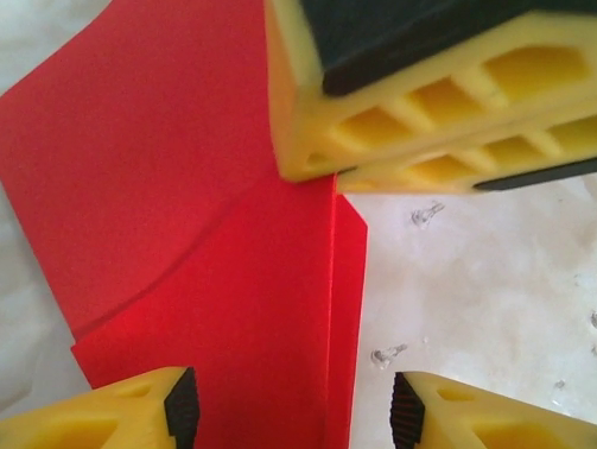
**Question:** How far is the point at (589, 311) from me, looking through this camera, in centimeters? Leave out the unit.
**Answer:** 16.5

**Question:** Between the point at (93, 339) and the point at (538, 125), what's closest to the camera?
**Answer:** point at (538, 125)

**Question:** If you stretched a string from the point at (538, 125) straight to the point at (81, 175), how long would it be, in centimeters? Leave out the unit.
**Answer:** 13.5

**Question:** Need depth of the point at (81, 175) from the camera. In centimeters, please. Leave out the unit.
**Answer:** 15.1

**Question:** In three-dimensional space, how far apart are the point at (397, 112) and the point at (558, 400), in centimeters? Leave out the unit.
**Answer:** 13.3

